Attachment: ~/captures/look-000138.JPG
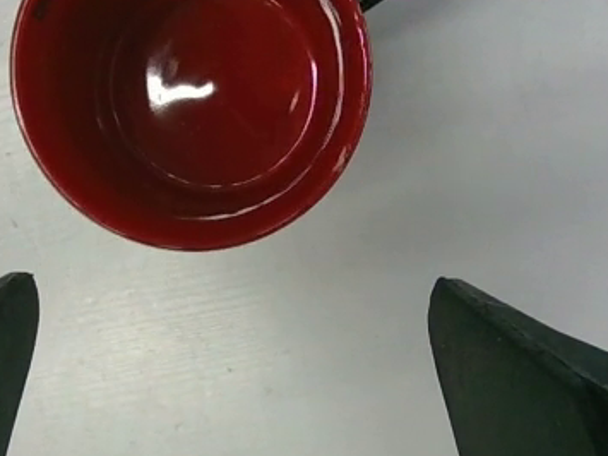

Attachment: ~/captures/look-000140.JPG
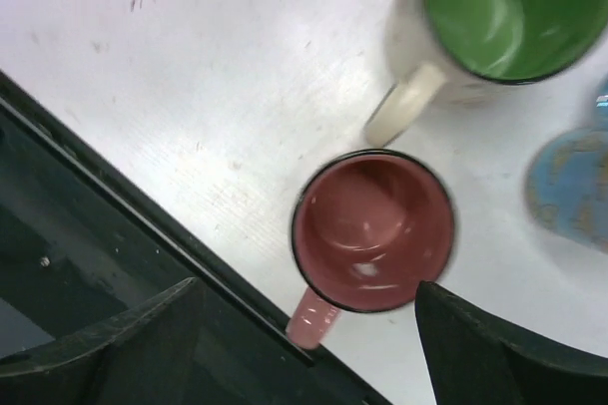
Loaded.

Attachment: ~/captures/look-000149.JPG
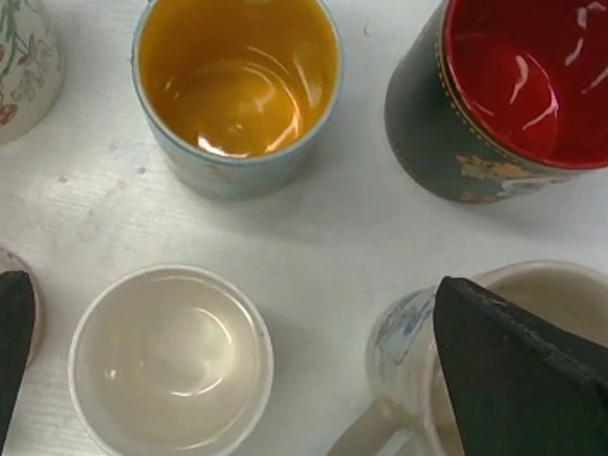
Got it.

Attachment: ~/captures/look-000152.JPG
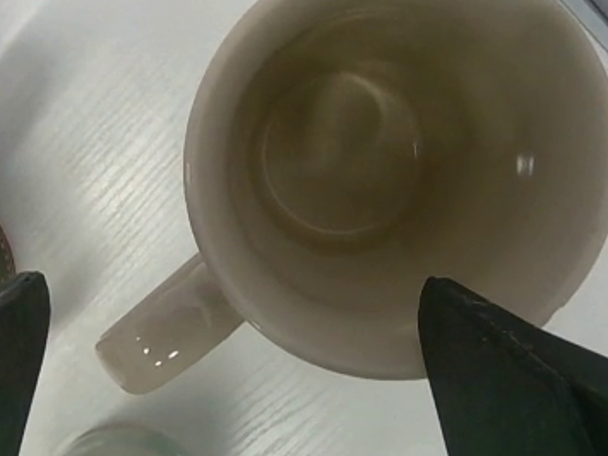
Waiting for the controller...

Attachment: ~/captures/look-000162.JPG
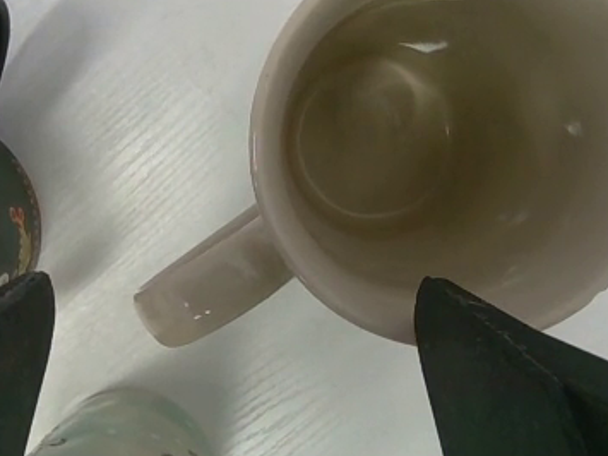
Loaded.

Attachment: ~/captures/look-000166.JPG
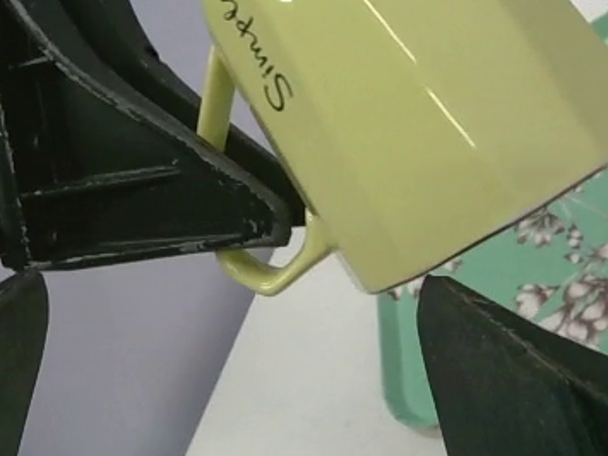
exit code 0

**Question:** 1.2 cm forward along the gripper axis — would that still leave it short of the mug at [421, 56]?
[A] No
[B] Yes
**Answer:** B

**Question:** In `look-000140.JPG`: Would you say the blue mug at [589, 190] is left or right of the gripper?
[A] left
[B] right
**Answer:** B

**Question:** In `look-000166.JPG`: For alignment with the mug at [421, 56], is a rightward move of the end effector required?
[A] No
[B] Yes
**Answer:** B

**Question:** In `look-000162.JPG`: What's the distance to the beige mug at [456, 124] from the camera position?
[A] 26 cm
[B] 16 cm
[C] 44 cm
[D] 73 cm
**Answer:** A

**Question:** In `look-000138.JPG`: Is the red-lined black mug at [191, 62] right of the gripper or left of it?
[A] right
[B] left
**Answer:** B

